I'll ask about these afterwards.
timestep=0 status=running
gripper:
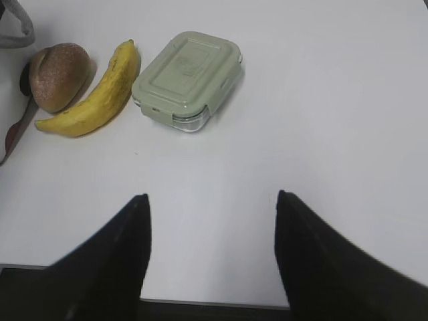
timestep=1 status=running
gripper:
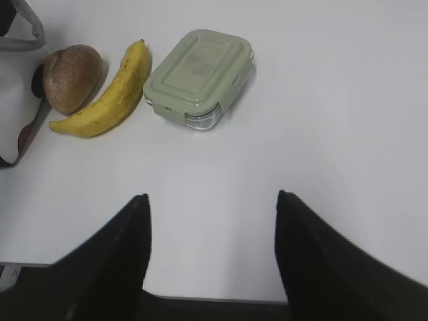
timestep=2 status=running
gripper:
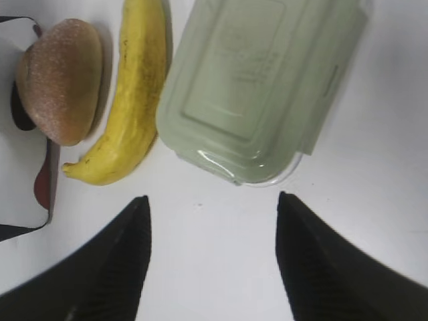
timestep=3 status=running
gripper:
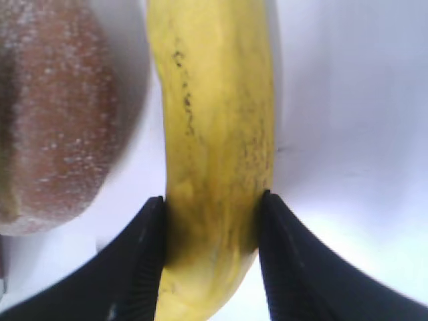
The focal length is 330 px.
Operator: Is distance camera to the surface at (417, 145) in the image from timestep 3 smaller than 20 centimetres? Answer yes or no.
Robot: yes
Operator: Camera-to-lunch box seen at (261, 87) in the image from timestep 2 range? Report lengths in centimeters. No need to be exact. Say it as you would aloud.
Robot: nineteen centimetres
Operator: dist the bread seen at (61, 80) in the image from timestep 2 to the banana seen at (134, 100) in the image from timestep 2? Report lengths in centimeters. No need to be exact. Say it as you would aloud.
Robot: seven centimetres
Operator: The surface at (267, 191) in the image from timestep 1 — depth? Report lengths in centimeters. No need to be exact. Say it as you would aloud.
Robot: thirty-six centimetres
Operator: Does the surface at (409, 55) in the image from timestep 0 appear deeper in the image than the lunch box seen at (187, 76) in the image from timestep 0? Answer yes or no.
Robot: yes
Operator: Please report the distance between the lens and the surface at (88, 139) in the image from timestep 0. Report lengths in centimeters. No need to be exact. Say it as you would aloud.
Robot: forty-three centimetres
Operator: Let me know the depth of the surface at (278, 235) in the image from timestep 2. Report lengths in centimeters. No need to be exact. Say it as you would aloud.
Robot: eleven centimetres
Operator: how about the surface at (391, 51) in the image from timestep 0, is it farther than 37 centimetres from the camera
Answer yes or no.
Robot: yes
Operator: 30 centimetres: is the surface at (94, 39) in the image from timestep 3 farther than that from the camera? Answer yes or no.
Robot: no
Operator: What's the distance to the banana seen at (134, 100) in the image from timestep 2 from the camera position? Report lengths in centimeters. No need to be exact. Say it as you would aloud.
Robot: twenty-six centimetres
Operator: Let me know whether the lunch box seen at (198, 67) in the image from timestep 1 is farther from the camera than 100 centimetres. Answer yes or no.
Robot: no
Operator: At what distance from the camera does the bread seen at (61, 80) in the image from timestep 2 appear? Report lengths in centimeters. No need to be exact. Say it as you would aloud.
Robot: twenty-seven centimetres
